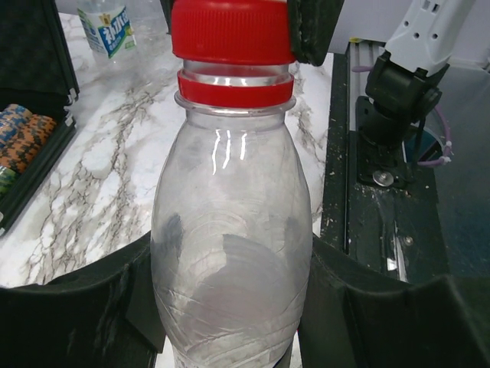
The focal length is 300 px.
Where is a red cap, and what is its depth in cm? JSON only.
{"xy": [239, 32], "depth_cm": 6.2}
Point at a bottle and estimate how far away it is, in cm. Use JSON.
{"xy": [230, 248], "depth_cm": 8.1}
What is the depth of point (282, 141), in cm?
8.3
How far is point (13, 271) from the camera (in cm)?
33.9
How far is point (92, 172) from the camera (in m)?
0.426
